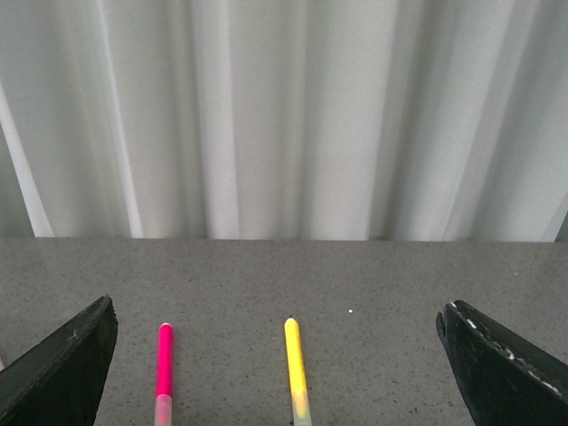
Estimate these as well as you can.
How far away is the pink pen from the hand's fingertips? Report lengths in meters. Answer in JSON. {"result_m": 0.278}
